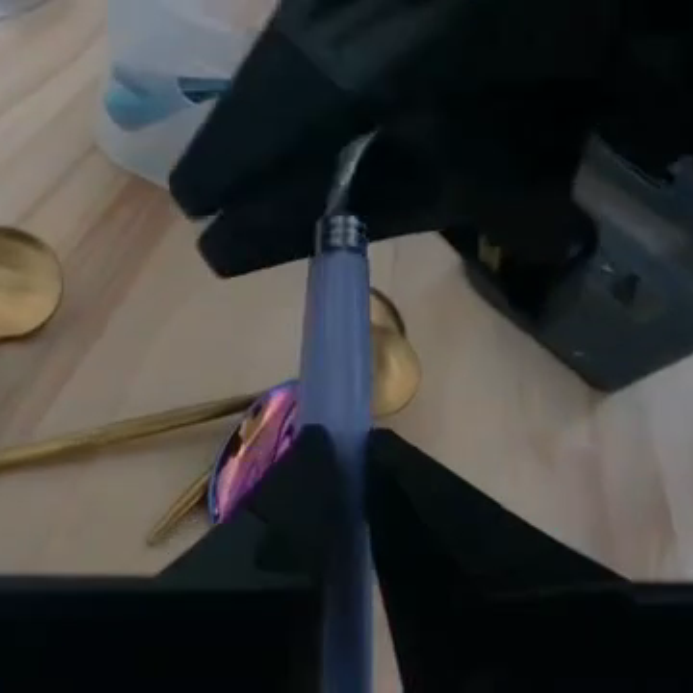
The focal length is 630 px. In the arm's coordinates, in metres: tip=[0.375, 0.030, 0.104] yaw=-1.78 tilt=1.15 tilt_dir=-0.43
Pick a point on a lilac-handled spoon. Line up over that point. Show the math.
Lilac-handled spoon: pixel (335, 364)
Where the gripper would land: (168, 649)
Offset right in the picture: about -0.005 m (measured parallel to the ground, though from here the point appears right of the landing spot)
Offset up in the picture: about 0.016 m
Picture right, in the arm's axes = (cos(yaw), sin(yaw)) = (cos(-1.78), sin(-1.78)) = (-0.208, -0.978)
Picture up, in the arm's axes = (-sin(yaw), cos(yaw)) = (0.978, -0.208)
Move = offset right * picture right + offset up * picture up = -0.005 * (-0.208, -0.978) + 0.016 * (0.978, -0.208) = (0.017, 0.002) m
Goal = tip + move = (0.375, 0.030) + (0.017, 0.002) = (0.392, 0.032) m
Length of the move = sqrt(0.017^2 + 0.002^2) = 0.017 m
Already lined up (within 0.02 m)? 0.017 < 0.02, so yes
